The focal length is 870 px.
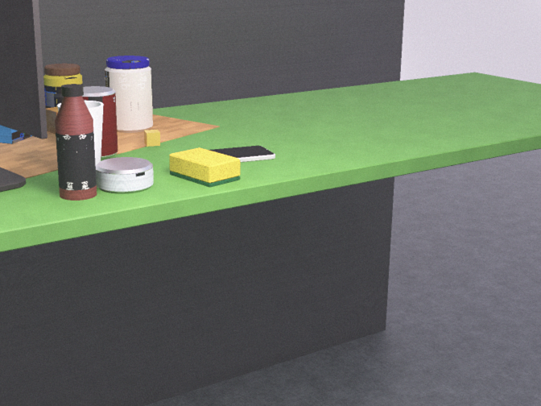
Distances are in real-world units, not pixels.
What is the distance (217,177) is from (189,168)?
5.0 centimetres

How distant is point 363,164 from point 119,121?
479mm

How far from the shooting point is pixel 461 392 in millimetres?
2506

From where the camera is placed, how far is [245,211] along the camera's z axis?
2433mm

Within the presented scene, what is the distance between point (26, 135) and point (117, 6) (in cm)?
61.4

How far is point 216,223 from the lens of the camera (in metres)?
2.389

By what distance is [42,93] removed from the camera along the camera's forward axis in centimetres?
103.7

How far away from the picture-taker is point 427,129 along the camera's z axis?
168.3cm

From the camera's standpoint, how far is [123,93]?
158.9 centimetres

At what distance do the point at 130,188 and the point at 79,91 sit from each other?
0.158 meters

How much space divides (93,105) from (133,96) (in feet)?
0.879

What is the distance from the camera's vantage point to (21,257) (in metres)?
2.086

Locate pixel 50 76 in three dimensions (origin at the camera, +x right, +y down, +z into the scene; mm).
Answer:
(-416, -238, 1629)

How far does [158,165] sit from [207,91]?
891 millimetres

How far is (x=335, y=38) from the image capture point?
245.7 centimetres

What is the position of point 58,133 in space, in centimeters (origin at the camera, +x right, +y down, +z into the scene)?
(-29.4, -9.7, 119.5)

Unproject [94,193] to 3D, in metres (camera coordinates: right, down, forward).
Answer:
(-0.251, -0.013, 1.233)

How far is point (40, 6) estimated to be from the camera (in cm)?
195.7
